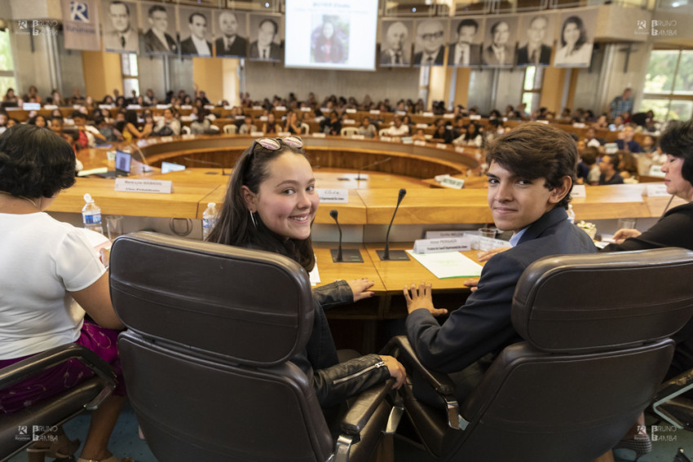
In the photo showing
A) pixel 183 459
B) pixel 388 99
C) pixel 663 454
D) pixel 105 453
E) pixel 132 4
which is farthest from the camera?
pixel 388 99

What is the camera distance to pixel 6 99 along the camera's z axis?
9.34 m

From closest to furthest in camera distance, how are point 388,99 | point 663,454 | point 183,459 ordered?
point 183,459 → point 663,454 → point 388,99

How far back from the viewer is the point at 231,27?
38.2 feet

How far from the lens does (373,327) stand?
2104 mm

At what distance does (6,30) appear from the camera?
10.7 meters

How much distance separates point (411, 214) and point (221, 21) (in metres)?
11.4

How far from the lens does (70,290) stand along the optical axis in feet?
4.01

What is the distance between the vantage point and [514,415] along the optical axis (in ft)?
3.26

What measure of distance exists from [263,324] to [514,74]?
15.5 metres

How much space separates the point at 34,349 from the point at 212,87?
15.6 meters

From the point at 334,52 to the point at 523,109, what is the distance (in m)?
5.23

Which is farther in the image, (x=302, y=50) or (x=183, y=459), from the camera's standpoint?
(x=302, y=50)

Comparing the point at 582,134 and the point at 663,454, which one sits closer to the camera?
the point at 663,454

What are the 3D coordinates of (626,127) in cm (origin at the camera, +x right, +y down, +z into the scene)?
(452, -167, 697)

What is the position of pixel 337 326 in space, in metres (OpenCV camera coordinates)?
(-0.05, 0.51, 2.29)

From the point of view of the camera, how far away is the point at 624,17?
394 inches

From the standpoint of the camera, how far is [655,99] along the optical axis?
11.1 meters

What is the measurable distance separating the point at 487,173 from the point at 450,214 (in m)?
0.95

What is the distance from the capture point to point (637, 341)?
0.94 meters

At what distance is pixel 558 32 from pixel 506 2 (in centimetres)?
181

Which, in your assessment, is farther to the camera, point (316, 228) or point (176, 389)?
point (316, 228)

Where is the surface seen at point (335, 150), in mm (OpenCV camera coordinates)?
(-220, -1615, 8641)
